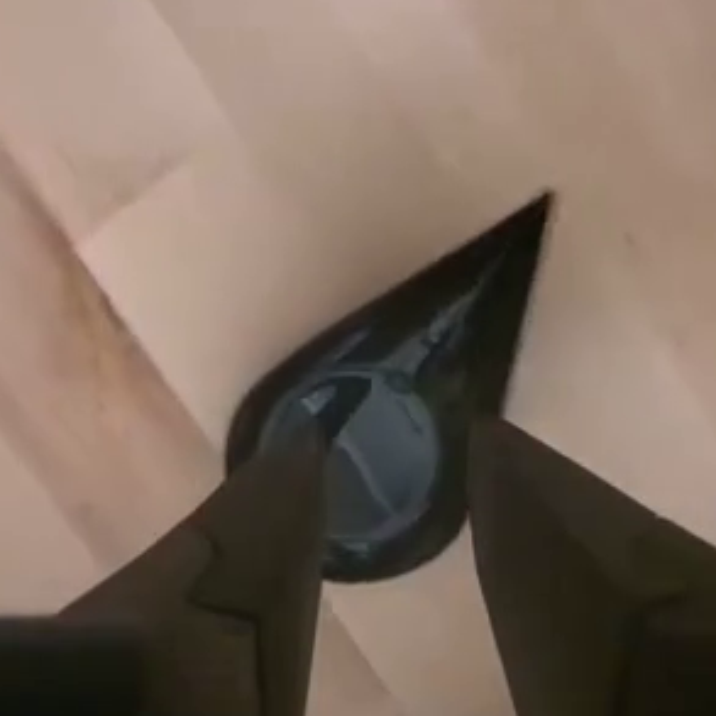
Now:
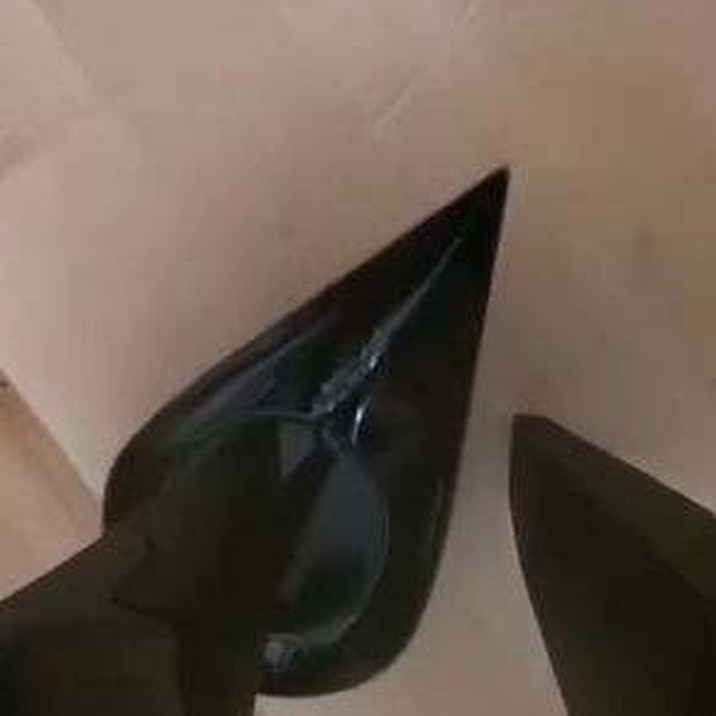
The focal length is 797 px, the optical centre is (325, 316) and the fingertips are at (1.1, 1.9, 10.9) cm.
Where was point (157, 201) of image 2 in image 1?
[278, 206]
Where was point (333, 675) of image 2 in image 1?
[392, 564]
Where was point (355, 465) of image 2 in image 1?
[423, 408]
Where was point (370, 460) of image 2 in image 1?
[434, 405]
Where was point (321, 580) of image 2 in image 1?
[401, 484]
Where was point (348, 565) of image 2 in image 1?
[411, 474]
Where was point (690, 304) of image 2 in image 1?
[660, 282]
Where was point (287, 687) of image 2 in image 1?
[355, 575]
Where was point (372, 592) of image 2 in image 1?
[426, 495]
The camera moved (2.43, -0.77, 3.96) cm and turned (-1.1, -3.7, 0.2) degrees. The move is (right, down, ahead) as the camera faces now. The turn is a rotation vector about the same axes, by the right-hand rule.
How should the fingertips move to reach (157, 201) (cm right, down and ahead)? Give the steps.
Same point in image 1: (278, 206)
Lens distortion: small
Corrected for the turn = (278, 206) rotated by (1.1, 3.7, -0.2) degrees = (329, 191)
Parallax in x = 329 - 157 = 172 px
Pixels from centre = 329 - 325 = 4 px
Depth = (focal length · move right - pixels from centre · move ahead) / parallax = (797 · 2.43 - 4 · 3.96) / 172 = (1936.71 - 15.84) / 172 = 1920.87 / 172 = 11.2 cm
Right of the camera = (x - centre x) · depth / focal length = (157 - 325) · 11.2 / 797 = -2.4 cm
Down from the camera = (y - centre y) · depth / focal length = (201 - 316) · 11.2 / 797 = -1.6 cm
Offset = (right, down, depth) - fingertips = (-2.4, -1.6, 11.2) - (1.1, 1.9, 10.9) = (-3.5, -3.5, 0.3) cm
Would closing now pinch that exact spot? no
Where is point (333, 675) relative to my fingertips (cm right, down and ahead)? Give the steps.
Same point in image 1: (392, 564)
Lens distortion: small
Corrected for the turn = (392, 564) rotated by (1.1, 3.7, -0.2) degrees = (444, 549)
Parallax in y = 549 - 675 = -126 px
Pixels from centre = 549 - 316 = 233 px
Depth = (focal length · move down - pixels from centre · move ahead) / parallax = (797 · (-0.77) - 233 · 3.96) / (-126) = (-613.69 - 922.68) / (-126) = -1536.37 / (-126) = 12.2 cm
Right of the camera = (x - centre x) · depth / focal length = (333 - 325) · 12.2 / 797 = 0.1 cm
Down from the camera = (y - centre y) · depth / focal length = (675 - 316) · 12.2 / 797 = 5.5 cm
Offset = (right, down, depth) - fingertips = (0.1, 5.5, 12.2) - (1.1, 1.9, 10.9) = (-1.0, 3.6, 1.3) cm
Would closing now pinch that exact spot? no
